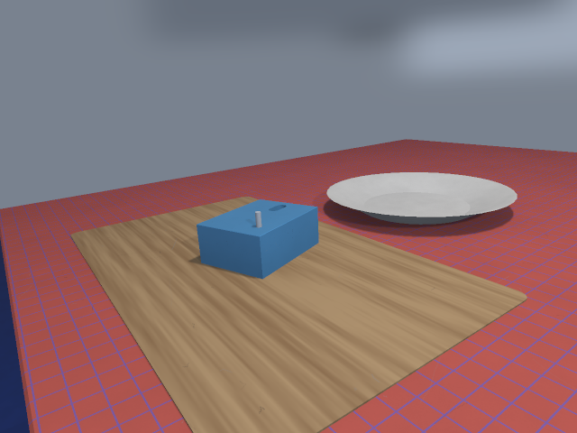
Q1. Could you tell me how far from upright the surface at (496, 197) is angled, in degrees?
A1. 65

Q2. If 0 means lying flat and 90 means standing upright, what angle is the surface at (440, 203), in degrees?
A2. 0

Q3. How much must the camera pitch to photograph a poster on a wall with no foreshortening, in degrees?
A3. 17

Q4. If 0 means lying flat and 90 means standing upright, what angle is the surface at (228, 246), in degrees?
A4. 90

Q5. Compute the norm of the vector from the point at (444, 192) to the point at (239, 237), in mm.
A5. 333

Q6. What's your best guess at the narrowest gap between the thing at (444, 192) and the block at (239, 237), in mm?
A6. 58

